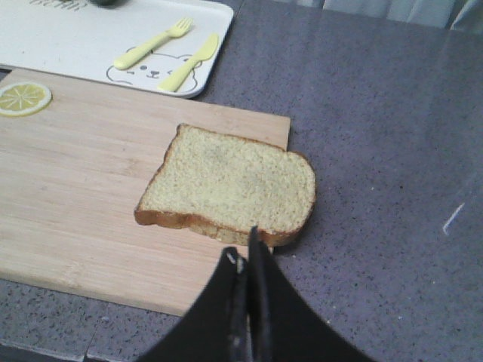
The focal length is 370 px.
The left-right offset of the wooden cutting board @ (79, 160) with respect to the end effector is 6.1 in left.
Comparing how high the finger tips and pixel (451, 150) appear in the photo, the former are lower.
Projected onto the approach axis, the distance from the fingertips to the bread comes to 8.0 in.
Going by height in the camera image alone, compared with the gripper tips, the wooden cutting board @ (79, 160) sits higher.
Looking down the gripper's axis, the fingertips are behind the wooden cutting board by 9.2 in.
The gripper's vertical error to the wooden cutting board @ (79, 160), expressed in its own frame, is 1.7 in down.
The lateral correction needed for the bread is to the left.
